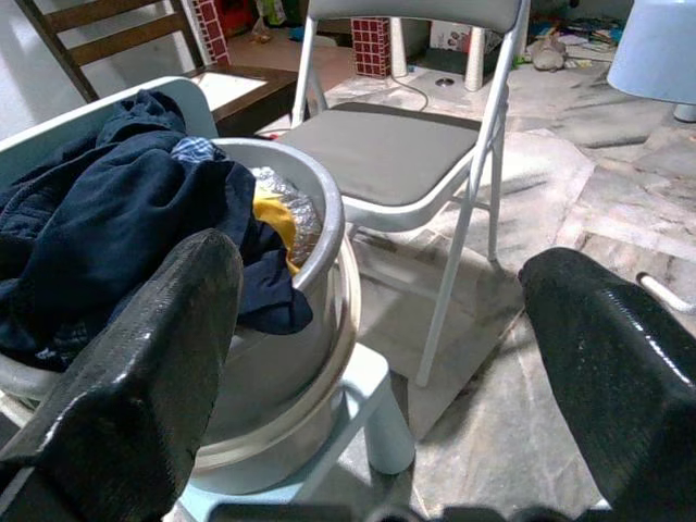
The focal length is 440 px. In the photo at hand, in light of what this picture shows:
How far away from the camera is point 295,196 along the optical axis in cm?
45.7

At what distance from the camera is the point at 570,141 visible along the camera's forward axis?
144.8cm

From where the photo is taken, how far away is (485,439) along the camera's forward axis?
2.615 feet

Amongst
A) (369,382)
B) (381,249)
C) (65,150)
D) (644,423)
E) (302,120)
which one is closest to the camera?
(644,423)

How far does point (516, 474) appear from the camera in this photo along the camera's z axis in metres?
0.748

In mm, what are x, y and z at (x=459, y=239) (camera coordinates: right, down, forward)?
(202, -33, 789)

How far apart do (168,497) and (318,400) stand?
0.354 m

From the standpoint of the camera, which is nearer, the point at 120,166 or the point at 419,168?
the point at 120,166

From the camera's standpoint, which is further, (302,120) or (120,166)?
(302,120)

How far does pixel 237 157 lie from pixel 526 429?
0.689 m

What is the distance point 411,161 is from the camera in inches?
29.48

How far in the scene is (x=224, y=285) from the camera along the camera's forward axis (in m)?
0.091

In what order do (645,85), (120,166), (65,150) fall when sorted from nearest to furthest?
(645,85), (120,166), (65,150)

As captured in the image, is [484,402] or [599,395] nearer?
[599,395]

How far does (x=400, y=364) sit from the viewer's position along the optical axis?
928 mm

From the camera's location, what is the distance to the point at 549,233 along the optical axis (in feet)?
3.781

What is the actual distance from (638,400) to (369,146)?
77.7cm

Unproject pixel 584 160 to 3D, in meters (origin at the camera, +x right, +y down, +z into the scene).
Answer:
(0.739, -0.304, 1.362)

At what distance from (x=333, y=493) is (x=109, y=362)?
0.807m

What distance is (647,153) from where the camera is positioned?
1348mm

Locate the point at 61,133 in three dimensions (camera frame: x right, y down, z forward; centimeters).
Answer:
(-30.3, -13.3, 46.8)

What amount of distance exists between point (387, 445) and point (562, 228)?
76.7cm

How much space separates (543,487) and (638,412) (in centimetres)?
80.5
